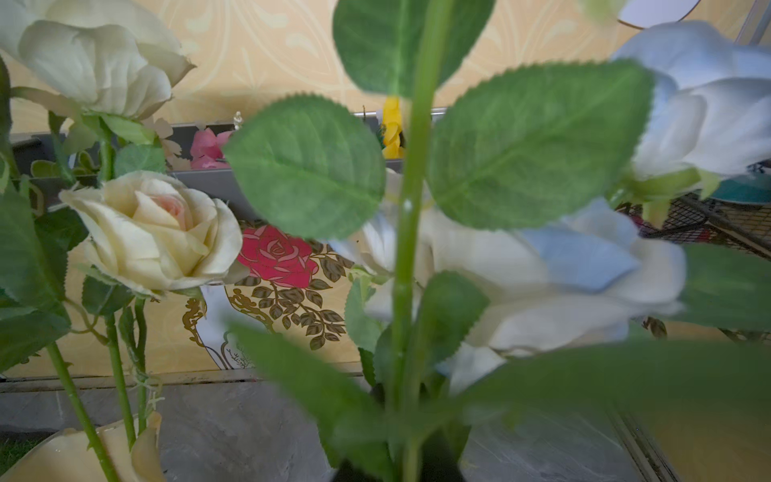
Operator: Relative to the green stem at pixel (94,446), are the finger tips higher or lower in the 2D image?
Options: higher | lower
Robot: higher
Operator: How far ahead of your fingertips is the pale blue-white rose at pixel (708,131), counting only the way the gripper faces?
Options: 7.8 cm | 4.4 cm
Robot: 4.4 cm
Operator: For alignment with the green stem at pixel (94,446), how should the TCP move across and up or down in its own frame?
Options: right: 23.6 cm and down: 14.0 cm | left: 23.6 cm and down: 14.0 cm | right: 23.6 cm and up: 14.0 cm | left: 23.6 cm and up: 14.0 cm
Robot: left: 23.6 cm and down: 14.0 cm
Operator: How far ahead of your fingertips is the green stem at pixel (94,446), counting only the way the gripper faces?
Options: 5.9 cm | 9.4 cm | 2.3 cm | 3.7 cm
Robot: 5.9 cm
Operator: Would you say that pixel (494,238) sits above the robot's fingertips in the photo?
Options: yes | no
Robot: yes
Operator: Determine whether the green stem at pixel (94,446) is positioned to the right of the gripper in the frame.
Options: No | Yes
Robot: No
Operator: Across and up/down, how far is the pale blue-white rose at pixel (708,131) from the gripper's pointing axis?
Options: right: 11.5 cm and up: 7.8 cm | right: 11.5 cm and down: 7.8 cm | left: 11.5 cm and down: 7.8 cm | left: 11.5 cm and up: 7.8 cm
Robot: right: 11.5 cm and up: 7.8 cm
